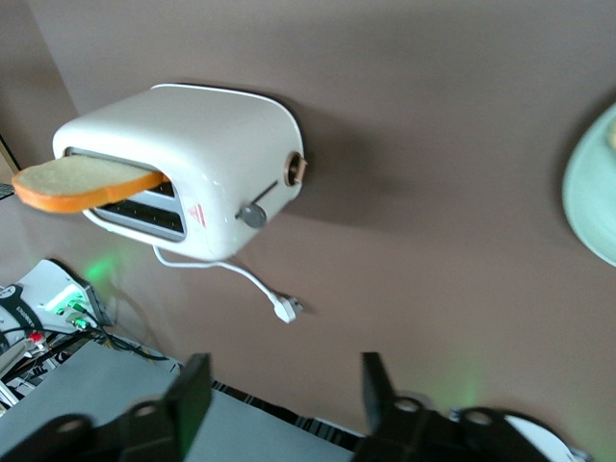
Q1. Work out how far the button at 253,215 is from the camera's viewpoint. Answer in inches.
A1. 13.0 in

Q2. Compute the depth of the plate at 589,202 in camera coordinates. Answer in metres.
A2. 0.330 m

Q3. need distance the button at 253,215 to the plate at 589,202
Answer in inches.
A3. 11.9 in

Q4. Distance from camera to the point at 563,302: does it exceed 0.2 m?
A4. yes

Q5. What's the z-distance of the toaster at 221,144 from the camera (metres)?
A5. 0.329 m

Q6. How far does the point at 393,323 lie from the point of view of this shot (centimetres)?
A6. 54.2 cm

